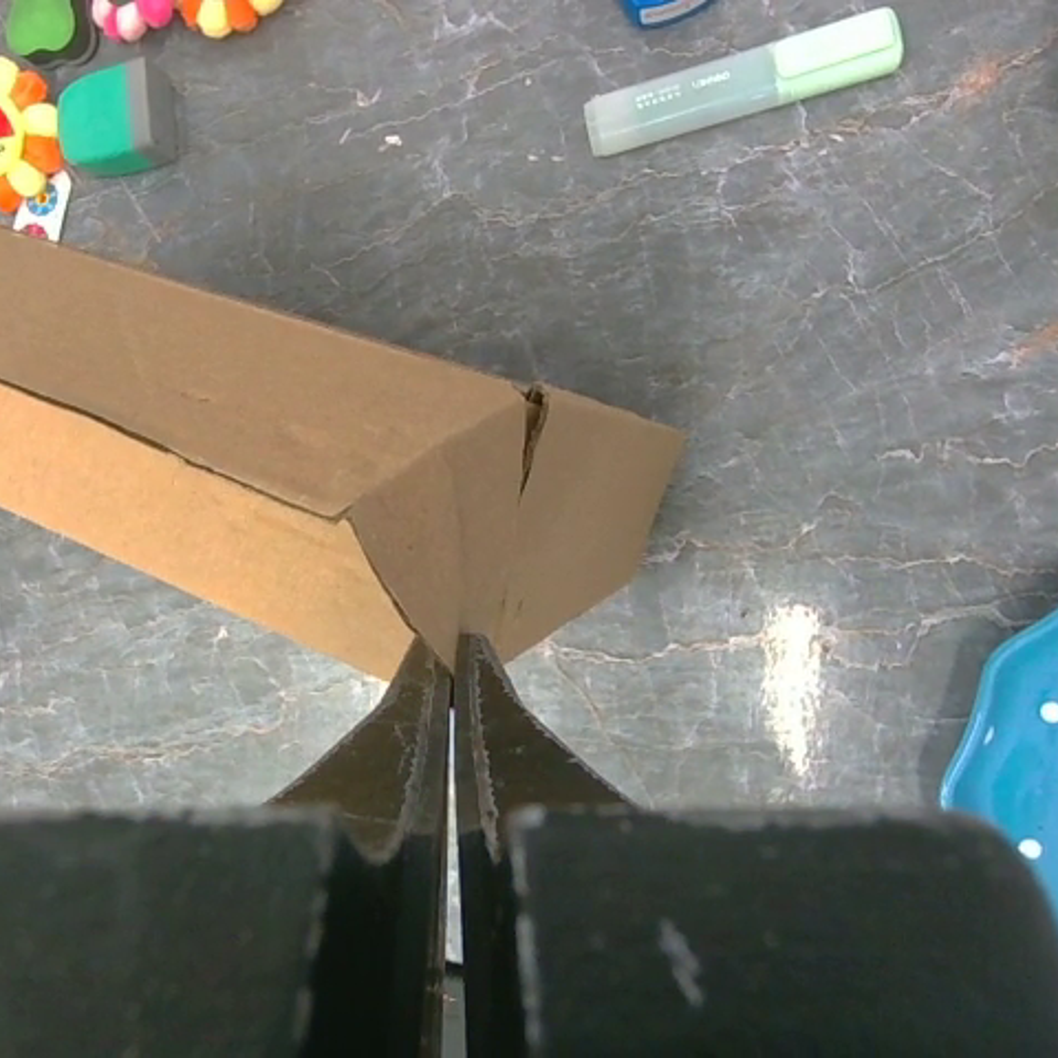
- the box near (x=349, y=490) distance from lens: 5.1 inches.
- width of the green highlighter near (x=858, y=49) in scene: 0.9 inches.
- physical length of the green highlighter near (x=858, y=49): 4.6 inches.
